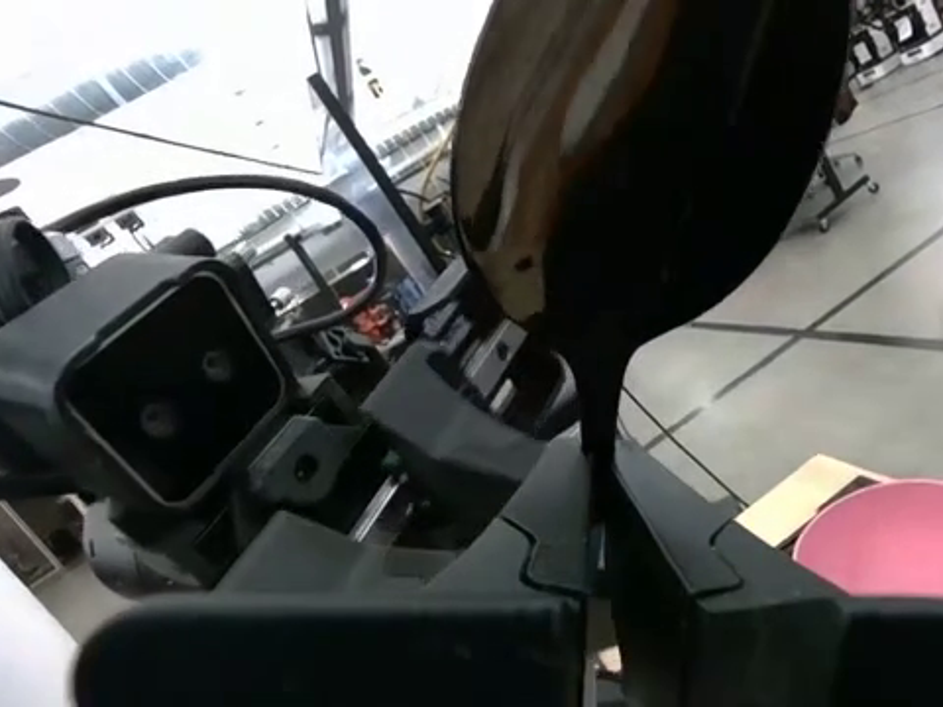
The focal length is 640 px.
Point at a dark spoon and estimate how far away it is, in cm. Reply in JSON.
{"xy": [645, 107], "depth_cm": 7.8}
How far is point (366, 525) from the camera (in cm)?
16.2
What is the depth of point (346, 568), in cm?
13.0
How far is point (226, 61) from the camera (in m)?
3.236
